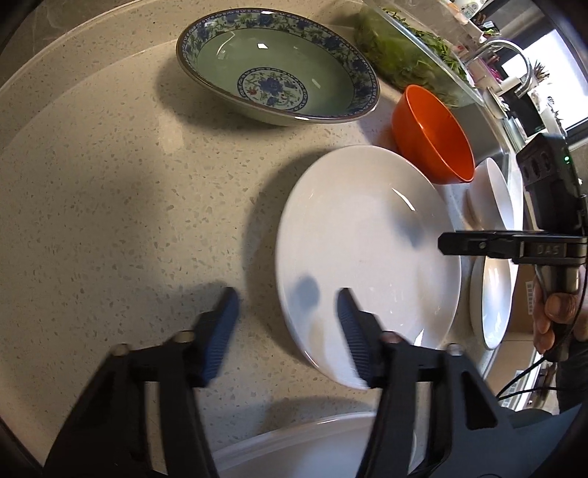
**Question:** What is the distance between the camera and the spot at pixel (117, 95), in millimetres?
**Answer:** 105mm

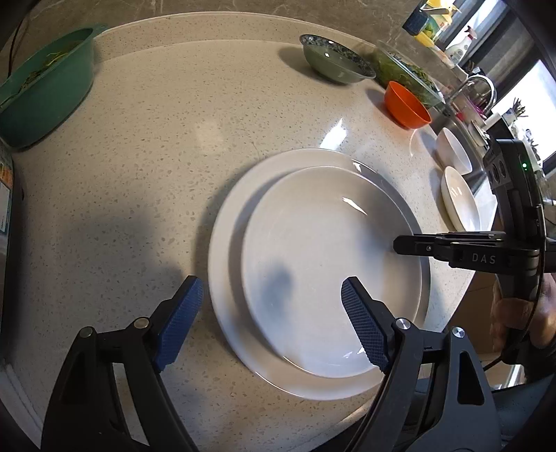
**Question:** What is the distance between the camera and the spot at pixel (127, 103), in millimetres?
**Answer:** 157mm

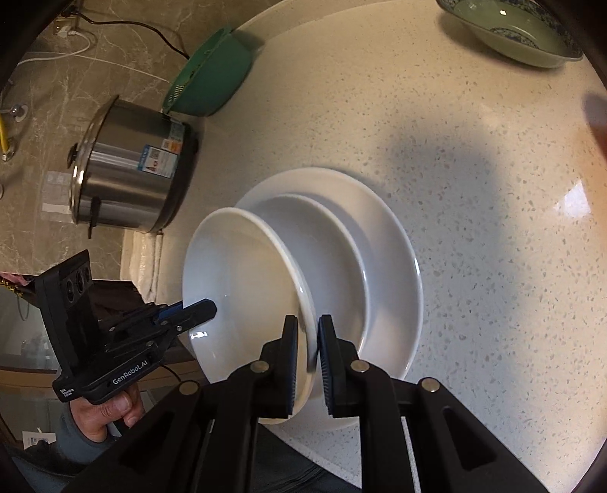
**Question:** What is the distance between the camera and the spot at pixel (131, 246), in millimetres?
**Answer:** 494mm

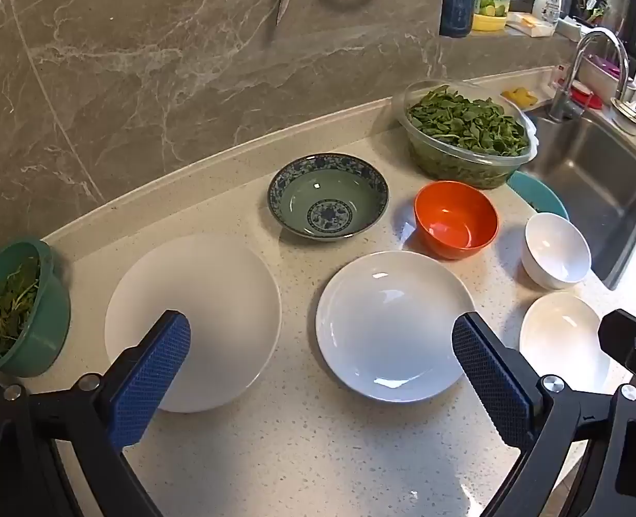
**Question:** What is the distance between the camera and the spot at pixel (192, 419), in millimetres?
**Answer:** 292mm

